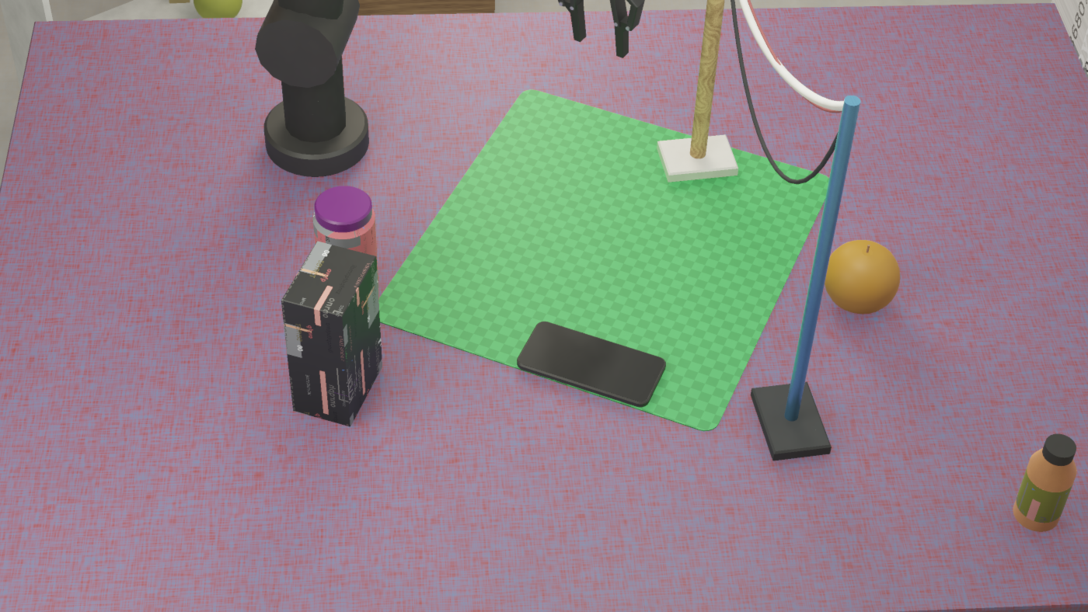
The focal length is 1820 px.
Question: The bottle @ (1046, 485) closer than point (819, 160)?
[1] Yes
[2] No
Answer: [1] Yes

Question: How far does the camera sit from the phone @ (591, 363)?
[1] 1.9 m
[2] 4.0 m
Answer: [1] 1.9 m

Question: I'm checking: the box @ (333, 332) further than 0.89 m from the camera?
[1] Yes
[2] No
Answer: [1] Yes

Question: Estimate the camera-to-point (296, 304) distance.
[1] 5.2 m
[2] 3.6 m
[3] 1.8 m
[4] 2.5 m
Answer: [3] 1.8 m

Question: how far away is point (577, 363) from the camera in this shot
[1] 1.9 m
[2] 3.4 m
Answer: [1] 1.9 m

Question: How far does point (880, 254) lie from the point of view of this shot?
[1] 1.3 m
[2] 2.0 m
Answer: [2] 2.0 m

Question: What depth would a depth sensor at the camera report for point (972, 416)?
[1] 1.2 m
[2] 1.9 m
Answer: [2] 1.9 m

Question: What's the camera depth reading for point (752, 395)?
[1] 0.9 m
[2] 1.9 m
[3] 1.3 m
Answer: [2] 1.9 m

